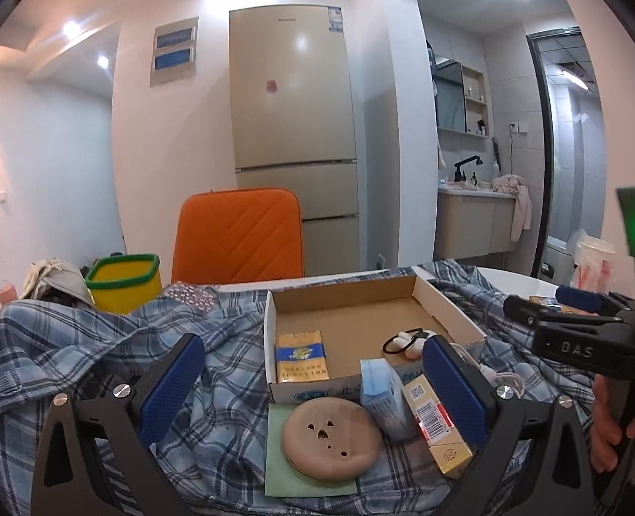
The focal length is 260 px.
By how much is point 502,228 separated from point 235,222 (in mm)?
1686

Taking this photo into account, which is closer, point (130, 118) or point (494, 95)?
point (130, 118)

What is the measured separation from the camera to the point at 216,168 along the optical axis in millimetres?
1420

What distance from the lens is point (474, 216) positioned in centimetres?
134.3

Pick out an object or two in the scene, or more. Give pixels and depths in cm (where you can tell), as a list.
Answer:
- black hair tie (401, 341)
- shallow cardboard box (447, 312): 31.9 cm
- blue face mask (376, 373): 17.6 cm
- green sheet (279, 476): 14.2 cm
- blue checked cloth (212, 358): 28.0 cm

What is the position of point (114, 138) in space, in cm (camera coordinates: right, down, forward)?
(-133.4, -80.2, 118.7)

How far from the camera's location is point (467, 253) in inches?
56.70

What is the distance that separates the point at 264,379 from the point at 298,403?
0.060 meters

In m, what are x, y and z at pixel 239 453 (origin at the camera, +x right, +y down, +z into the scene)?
(-0.062, 0.156, 0.157)

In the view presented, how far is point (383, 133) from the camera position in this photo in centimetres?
127.5

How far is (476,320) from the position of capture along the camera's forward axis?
1.075ft

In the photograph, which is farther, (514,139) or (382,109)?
(514,139)

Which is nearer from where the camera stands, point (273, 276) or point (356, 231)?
point (273, 276)

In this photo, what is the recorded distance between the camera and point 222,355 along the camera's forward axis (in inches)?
11.92

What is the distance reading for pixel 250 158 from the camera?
3.227ft

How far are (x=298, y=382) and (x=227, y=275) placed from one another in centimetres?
43.4

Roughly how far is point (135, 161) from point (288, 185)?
112.2cm

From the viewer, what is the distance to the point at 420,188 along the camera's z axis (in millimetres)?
1238
